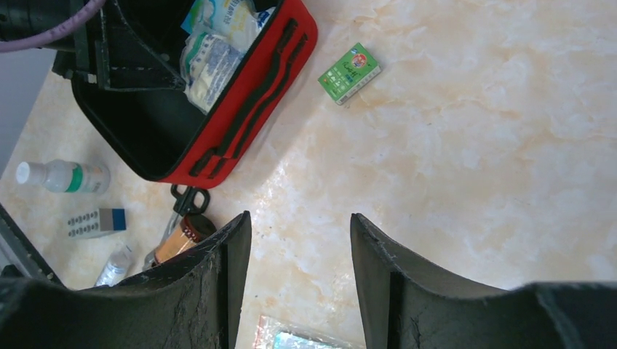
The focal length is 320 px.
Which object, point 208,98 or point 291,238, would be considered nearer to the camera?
point 291,238

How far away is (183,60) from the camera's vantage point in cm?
39.0

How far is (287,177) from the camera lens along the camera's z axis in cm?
35.9

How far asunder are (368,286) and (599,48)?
0.306 meters

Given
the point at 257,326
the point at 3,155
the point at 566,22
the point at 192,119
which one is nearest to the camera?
the point at 566,22

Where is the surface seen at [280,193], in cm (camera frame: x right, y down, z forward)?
(-3.2, 1.9, 36.0)

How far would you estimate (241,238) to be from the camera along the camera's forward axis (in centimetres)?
12.3

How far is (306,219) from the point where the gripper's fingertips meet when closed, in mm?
197

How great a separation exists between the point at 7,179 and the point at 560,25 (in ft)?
2.804

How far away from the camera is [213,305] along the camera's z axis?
0.087m

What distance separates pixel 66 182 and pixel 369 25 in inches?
17.24

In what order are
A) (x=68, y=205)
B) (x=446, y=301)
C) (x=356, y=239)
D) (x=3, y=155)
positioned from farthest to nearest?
(x=3, y=155) > (x=68, y=205) > (x=356, y=239) > (x=446, y=301)

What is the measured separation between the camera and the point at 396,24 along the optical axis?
0.329 m

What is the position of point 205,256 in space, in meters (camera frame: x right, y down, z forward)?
(-0.030, 0.023, 0.091)

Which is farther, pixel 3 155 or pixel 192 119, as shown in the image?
pixel 3 155

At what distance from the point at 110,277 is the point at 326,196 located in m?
0.312

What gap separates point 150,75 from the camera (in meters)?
0.336

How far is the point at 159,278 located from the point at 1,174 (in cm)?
82.8

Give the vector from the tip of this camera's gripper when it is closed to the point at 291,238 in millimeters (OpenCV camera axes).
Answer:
(-15, 48, 200)

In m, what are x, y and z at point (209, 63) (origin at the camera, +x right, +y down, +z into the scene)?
(-0.123, -0.139, 0.385)

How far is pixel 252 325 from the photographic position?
1.167 ft

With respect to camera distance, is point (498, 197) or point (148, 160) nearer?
point (498, 197)

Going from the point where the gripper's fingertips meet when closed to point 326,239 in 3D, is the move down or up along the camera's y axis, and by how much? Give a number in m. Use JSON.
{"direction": "down", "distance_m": 0.046}

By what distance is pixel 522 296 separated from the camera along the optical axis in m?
0.038

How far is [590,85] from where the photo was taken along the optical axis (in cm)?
26.0

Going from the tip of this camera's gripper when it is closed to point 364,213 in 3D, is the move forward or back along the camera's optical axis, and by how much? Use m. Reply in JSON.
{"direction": "forward", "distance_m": 0.172}

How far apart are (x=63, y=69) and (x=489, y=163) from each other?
1.647 ft
